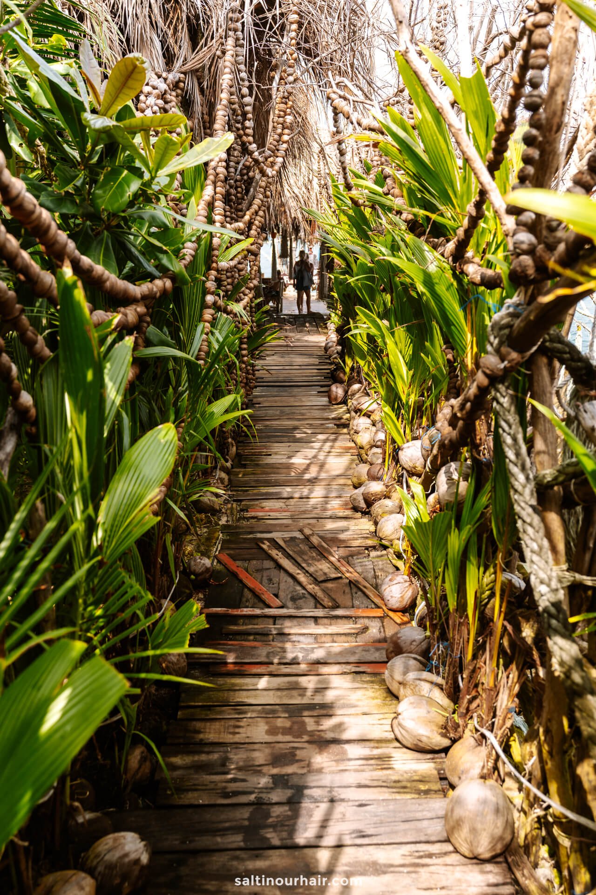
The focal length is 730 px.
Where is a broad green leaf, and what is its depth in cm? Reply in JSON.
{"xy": [81, 380], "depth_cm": 173.3}
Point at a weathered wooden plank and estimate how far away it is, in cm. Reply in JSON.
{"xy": [293, 825], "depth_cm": 232.3}
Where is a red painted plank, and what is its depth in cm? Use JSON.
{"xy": [249, 581], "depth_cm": 375.7}
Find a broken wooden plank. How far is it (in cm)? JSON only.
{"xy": [298, 613], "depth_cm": 345.3}
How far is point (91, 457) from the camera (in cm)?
178.4
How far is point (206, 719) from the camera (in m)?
2.779
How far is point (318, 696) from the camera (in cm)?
291.7
